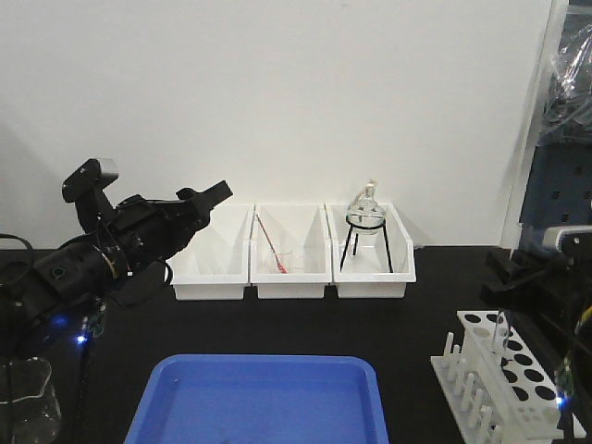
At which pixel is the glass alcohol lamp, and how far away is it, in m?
(366, 216), 0.936 m
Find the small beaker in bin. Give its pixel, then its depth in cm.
(286, 255), 102.0 cm
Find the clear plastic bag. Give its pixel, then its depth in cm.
(567, 115), 86.7 cm
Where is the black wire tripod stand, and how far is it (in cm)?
(382, 227), 99.7 cm
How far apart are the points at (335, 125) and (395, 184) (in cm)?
19.2
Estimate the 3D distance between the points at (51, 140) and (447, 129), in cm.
84.7
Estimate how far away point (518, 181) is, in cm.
101.6
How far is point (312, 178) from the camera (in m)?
1.013
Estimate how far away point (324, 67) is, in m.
0.919
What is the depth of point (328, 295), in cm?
88.9
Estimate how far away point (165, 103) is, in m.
0.943
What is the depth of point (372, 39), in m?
0.897
